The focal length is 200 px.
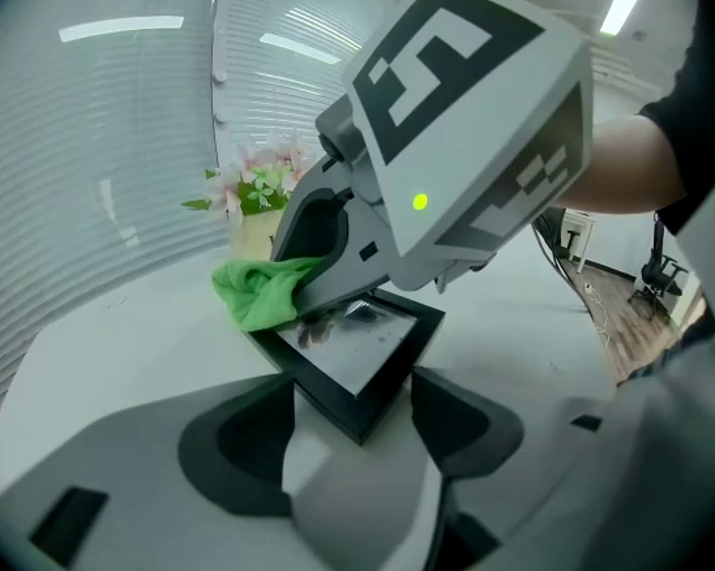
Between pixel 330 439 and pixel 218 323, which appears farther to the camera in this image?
pixel 218 323

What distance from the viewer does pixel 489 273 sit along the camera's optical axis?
0.760 feet

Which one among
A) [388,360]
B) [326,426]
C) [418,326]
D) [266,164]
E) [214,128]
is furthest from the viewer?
[214,128]

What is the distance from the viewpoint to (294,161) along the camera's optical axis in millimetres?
201

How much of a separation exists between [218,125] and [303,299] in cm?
44.6

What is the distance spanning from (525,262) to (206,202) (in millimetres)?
464

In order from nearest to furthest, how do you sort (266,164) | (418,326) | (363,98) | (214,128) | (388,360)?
(363,98) → (388,360) → (418,326) → (266,164) → (214,128)

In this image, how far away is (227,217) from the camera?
0.208 m

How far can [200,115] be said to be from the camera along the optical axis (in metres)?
0.248

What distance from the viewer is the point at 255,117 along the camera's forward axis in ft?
1.082

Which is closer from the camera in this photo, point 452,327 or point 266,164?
point 452,327

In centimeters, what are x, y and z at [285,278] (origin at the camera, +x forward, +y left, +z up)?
(13.7, 5.2, 0.5)

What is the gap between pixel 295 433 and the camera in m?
0.086

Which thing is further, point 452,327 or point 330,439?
point 452,327

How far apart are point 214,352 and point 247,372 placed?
0.039 metres

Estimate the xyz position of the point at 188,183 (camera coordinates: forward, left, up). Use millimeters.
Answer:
(291, 345, 207)

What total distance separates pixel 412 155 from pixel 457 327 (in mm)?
140

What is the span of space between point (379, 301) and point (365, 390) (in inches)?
3.33

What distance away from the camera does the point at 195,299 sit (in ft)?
0.633

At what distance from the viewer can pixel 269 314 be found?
0.419ft

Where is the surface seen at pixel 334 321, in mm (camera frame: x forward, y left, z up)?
(153, 18, -28)

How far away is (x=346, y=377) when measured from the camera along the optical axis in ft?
0.355

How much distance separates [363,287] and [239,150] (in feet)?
0.767
